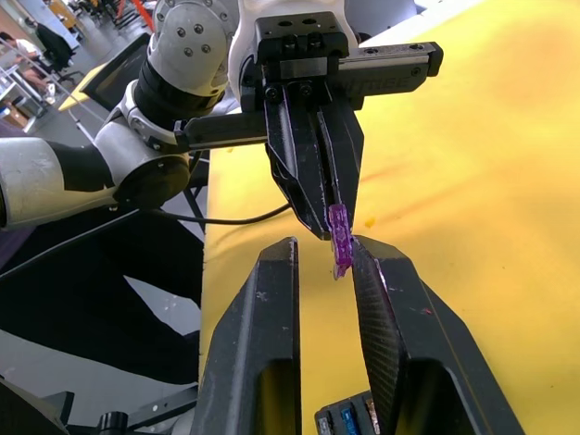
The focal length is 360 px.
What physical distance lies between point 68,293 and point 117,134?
15.95 inches

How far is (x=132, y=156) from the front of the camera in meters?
0.287

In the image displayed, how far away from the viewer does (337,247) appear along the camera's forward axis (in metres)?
0.109

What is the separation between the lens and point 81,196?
11.30 inches

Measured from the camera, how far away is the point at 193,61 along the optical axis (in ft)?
0.780

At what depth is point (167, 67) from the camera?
0.799ft

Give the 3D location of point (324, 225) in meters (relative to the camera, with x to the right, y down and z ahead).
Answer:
(0.011, 0.002, 0.110)

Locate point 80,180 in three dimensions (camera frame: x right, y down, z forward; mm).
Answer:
(-165, -29, 283)

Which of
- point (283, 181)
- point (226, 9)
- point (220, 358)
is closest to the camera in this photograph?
point (220, 358)

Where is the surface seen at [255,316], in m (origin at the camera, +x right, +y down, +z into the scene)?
(-0.006, 0.018, 0.065)

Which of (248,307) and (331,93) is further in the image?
(331,93)

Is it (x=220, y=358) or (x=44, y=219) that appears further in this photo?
(x=44, y=219)

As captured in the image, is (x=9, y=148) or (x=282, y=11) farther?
(x=9, y=148)

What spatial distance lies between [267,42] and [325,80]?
0.096 feet

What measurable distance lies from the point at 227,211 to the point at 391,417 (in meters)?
0.416

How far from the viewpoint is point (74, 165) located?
28.2 cm

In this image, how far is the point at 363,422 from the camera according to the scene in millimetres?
199

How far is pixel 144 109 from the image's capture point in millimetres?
277

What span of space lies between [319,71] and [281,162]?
1.98 inches

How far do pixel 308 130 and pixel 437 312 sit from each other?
9.3 cm

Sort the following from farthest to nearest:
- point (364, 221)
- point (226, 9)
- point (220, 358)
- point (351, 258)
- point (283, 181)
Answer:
point (364, 221) → point (226, 9) → point (283, 181) → point (351, 258) → point (220, 358)

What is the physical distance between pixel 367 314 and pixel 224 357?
1.32 inches

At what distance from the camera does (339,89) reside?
159 mm
